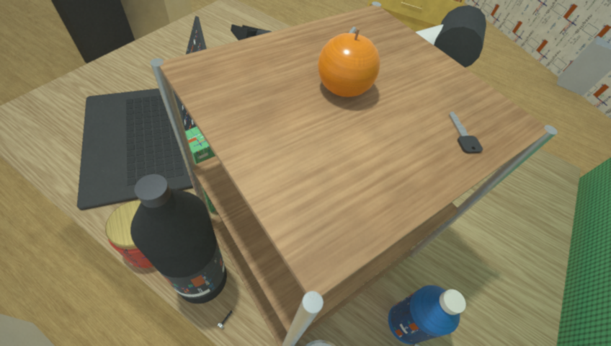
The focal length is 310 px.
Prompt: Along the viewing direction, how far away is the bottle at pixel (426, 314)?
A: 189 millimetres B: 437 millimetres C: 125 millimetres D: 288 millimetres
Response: B: 437 millimetres

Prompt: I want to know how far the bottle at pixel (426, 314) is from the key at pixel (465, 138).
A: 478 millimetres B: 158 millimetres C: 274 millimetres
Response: C: 274 millimetres

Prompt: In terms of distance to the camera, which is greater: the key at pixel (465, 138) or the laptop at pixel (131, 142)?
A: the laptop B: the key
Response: A: the laptop

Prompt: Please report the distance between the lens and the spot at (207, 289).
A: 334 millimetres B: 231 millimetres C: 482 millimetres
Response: C: 482 millimetres

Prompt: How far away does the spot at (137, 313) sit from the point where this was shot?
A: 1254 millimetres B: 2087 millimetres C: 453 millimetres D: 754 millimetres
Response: A: 1254 millimetres

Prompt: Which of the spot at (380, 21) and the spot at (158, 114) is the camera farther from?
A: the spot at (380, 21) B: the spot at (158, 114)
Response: B: the spot at (158, 114)

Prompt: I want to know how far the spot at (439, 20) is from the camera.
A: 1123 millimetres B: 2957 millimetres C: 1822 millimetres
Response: C: 1822 millimetres

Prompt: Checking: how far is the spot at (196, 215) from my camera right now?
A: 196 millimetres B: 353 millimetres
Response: B: 353 millimetres

